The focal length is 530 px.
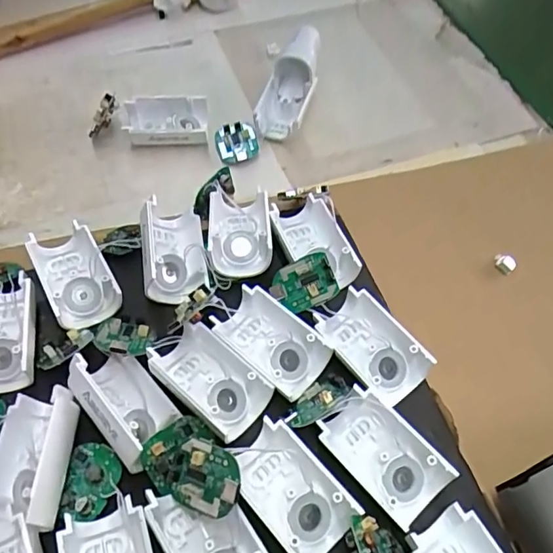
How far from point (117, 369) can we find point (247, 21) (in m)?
0.354

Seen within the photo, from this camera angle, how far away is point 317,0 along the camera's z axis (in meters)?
0.512

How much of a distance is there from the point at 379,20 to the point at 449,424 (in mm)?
374

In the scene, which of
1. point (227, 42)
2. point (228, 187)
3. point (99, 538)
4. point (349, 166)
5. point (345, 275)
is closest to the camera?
point (99, 538)

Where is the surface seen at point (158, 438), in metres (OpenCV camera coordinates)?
(-0.054, 0.074, 0.241)

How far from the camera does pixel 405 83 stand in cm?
42.1

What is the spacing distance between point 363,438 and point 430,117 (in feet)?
0.863

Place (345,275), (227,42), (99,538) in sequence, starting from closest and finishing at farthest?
(99,538) < (345,275) < (227,42)

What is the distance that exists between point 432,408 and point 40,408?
196mm

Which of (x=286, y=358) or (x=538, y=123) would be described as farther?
(x=538, y=123)

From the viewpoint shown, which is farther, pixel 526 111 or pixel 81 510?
pixel 526 111

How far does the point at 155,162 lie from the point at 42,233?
0.310 feet

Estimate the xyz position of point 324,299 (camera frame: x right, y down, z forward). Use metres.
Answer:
(0.025, 0.012, 0.273)

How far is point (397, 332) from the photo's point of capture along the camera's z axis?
0.893 feet

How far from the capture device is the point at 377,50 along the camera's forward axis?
450mm

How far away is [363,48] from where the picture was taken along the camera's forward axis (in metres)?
0.441

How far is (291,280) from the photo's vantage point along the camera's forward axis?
282 millimetres

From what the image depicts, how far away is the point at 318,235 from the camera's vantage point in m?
0.311

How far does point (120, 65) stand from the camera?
0.428m

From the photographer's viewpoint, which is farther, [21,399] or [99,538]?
[21,399]

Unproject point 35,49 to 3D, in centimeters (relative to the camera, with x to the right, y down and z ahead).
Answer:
(-20.5, -19.3, 44.7)

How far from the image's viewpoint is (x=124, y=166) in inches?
14.96
